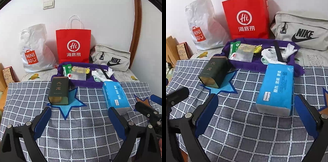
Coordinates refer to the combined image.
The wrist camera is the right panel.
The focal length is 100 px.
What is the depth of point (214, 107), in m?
0.099
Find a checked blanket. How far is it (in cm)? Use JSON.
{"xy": [247, 132], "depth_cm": 22.5}
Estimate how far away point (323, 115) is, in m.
0.065
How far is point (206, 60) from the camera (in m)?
0.471
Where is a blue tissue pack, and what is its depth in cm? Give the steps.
Location: (276, 88)
Edge pixels: (260, 87), (293, 91)
Apparent size = √((293 − 260)² + (91 − 87)²) = 33 px
Real size ≈ 8.7 cm
Distance from the camera = focal length × real size ÷ apparent size = 100 × 8.7 ÷ 33 = 26.4 cm
